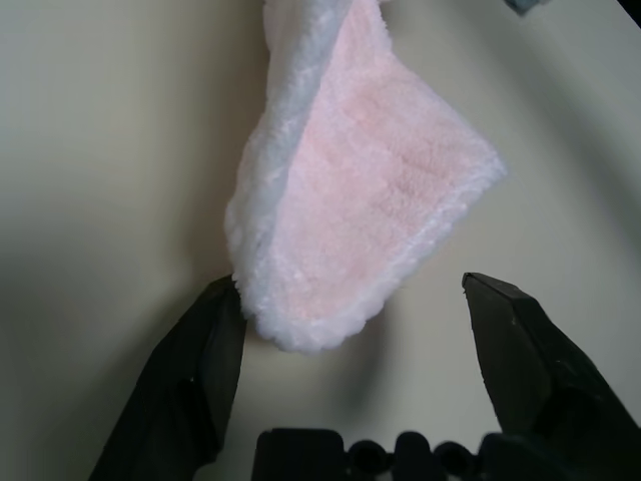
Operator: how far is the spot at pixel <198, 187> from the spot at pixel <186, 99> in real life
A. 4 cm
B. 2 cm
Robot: A. 4 cm
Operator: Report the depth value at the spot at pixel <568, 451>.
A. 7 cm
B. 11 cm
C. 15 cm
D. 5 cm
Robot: A. 7 cm
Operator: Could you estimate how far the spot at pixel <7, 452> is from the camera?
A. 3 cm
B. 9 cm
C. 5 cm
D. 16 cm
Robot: B. 9 cm
